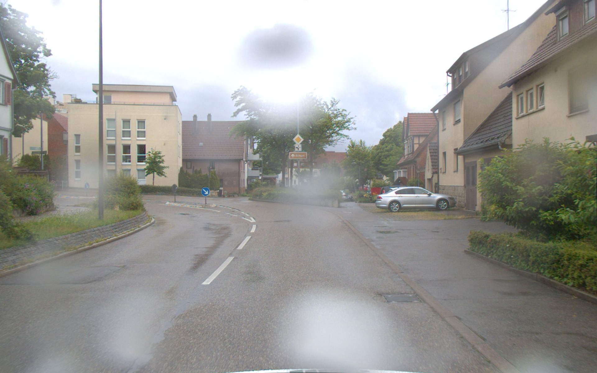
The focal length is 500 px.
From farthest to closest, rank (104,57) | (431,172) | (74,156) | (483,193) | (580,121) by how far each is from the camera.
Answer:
(74,156), (431,172), (104,57), (580,121), (483,193)

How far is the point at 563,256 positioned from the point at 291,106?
3324cm

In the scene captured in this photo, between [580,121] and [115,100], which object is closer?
[580,121]

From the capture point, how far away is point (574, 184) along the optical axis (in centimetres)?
744

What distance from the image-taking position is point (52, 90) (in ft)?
108

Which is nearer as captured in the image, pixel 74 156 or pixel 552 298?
pixel 552 298

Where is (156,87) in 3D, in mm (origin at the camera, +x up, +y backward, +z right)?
(10744, -59132, -17328)

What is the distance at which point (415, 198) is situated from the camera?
29.8 meters

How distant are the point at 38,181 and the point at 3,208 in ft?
41.8

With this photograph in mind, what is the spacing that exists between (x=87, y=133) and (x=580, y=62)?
5362cm

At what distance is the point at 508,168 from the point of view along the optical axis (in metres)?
10.3

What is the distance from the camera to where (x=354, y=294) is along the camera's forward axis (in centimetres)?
712

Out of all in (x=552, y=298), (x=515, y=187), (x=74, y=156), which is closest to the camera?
(x=552, y=298)

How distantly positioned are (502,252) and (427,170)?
3445 centimetres

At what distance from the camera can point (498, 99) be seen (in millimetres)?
29232

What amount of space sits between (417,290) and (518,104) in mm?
15416

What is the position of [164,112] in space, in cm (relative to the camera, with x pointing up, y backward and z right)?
(798, -5872, -1621)

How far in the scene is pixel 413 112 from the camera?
5502cm

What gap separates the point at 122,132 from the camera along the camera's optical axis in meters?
57.9

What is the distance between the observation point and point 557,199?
941cm

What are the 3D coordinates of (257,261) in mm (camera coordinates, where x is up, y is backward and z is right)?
(-1520, -10304, -935)

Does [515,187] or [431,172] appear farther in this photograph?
[431,172]

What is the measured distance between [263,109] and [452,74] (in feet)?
52.2
